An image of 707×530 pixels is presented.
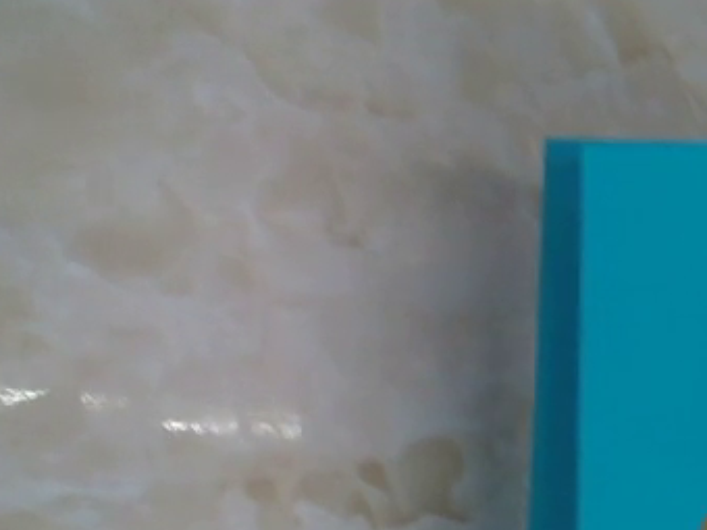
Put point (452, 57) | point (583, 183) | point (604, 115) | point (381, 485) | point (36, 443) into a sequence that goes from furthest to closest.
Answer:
1. point (604, 115)
2. point (452, 57)
3. point (381, 485)
4. point (36, 443)
5. point (583, 183)

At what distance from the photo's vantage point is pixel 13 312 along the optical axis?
200 mm

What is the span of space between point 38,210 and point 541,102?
0.181 m

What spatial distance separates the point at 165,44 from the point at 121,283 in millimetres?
68

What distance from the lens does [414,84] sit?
269 millimetres

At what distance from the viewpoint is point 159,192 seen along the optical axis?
22.2 cm

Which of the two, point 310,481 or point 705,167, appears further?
point 310,481

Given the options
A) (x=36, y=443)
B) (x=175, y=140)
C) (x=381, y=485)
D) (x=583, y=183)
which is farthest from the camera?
(x=381, y=485)

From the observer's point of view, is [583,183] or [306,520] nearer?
[583,183]

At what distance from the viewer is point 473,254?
0.903 ft

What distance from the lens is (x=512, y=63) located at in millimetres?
292

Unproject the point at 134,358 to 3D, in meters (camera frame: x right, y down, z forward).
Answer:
(-0.058, 0.025, 0.215)

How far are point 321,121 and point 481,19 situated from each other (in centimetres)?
7.8

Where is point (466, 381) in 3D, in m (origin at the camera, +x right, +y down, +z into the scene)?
(0.037, 0.038, 0.269)

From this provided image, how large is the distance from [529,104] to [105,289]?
165mm

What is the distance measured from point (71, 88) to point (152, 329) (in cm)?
6.7

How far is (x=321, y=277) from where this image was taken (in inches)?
9.67

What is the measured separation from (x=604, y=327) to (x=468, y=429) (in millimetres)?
98

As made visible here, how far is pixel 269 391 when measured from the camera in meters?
0.234

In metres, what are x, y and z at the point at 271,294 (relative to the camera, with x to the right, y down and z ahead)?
(-0.024, 0.008, 0.237)

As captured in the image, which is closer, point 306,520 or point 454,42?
point 306,520

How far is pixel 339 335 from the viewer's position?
24.7cm

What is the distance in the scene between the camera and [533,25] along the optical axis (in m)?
0.299
